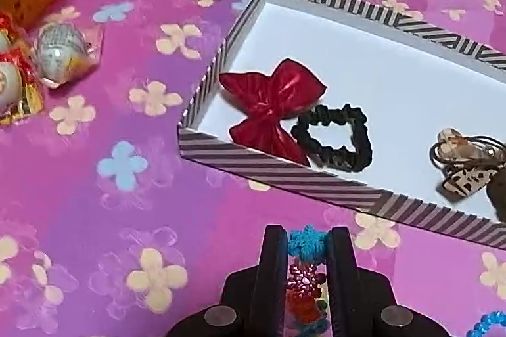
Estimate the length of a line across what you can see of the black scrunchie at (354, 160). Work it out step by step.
Physical span ≈ 5.8 cm
Edges: (295, 139), (367, 137)
Span in the image = sqrt((367 - 295)^2 + (139 - 137)^2) = 72 px
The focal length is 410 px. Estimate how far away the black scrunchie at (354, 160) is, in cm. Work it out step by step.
Distance = focal length * physical span / span in the image = 410 * 5.8 / 72 = 33.0 cm
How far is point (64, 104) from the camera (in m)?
0.297
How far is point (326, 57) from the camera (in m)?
0.389
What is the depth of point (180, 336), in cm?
7.2
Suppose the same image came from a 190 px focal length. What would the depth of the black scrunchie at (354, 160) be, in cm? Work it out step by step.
Distance = focal length * physical span / span in the image = 190 * 5.8 / 72 = 15.3 cm
